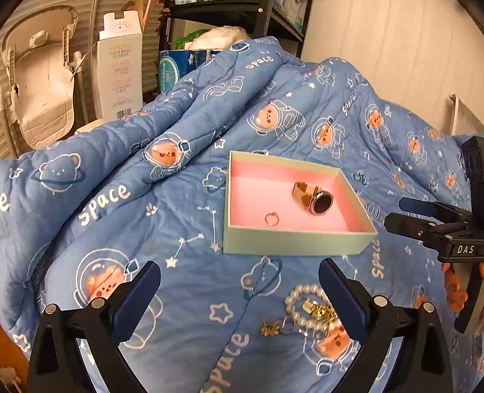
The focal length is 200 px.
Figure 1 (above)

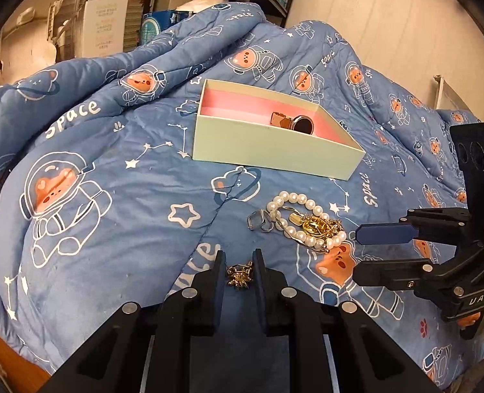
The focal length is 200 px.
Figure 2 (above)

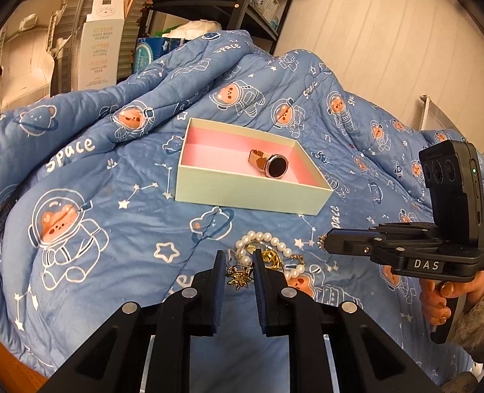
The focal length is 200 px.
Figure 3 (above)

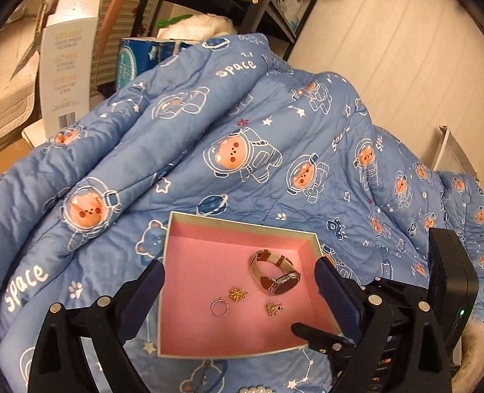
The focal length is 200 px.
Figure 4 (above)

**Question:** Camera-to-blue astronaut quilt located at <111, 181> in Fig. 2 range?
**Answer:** 0.132 meters

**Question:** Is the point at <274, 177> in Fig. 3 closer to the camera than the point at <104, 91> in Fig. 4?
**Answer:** Yes

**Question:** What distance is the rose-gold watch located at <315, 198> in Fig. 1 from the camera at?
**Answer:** 0.275 meters

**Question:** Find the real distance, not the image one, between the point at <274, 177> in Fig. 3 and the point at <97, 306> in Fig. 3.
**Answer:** 0.288 meters

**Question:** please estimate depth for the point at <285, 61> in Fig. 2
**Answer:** 0.330 meters

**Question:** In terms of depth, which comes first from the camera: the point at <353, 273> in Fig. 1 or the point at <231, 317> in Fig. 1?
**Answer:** The point at <231, 317> in Fig. 1

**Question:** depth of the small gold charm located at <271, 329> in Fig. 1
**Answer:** 0.156 meters

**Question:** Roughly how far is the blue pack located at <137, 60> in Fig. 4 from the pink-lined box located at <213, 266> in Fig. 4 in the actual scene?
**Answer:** 0.413 meters

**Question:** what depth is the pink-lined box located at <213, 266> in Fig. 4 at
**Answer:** 0.227 meters

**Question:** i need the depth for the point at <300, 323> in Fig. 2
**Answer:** 0.058 meters

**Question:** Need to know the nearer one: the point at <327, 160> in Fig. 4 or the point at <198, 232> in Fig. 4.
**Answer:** The point at <198, 232> in Fig. 4

